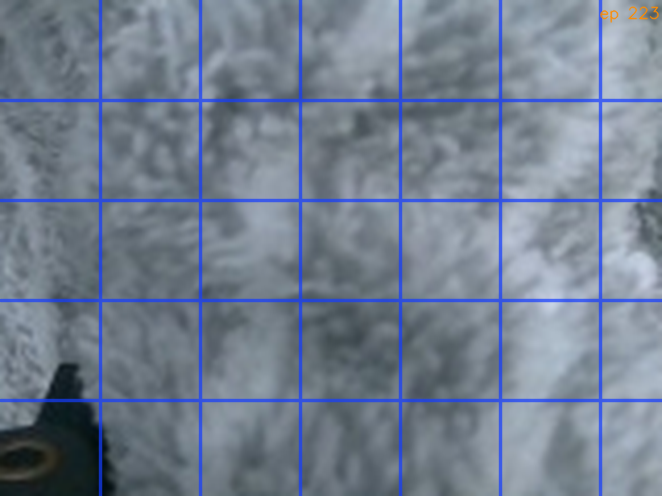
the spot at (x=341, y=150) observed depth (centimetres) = 6.5
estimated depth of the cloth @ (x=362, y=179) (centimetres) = 6.5
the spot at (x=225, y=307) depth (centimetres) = 6.5
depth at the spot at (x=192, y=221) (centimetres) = 6.6
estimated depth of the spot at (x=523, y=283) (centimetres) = 6.5
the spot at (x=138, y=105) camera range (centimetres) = 6.6
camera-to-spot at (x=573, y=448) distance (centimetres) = 6.3
